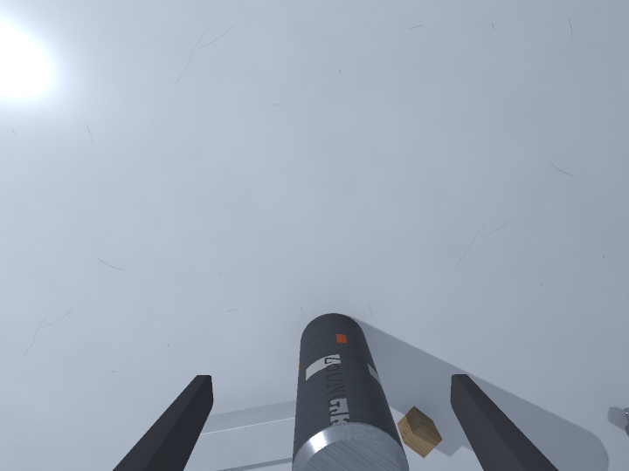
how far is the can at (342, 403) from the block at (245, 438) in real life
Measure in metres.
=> 0.151
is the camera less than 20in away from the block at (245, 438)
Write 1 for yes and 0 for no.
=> 1
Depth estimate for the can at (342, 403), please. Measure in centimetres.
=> 16.2
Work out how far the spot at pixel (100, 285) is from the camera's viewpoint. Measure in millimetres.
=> 271
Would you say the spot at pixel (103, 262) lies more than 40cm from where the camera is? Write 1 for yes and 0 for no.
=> 0
